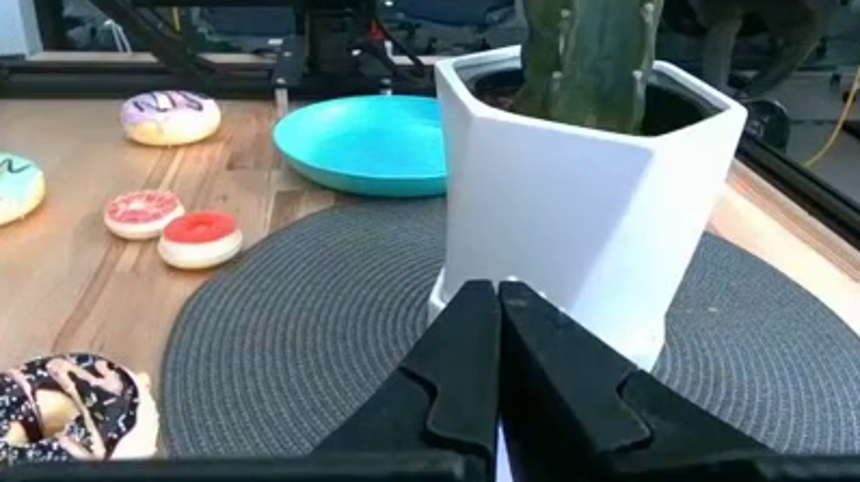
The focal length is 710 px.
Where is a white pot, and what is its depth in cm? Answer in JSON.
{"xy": [580, 204], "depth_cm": 29.4}
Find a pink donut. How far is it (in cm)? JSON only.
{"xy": [167, 117], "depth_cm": 61.2}
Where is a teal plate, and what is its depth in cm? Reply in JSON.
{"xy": [359, 143], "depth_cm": 61.0}
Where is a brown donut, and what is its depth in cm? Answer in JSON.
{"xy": [61, 409], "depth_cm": 28.4}
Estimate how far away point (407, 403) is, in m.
0.067
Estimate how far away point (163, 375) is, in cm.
34.3
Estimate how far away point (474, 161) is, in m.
0.309
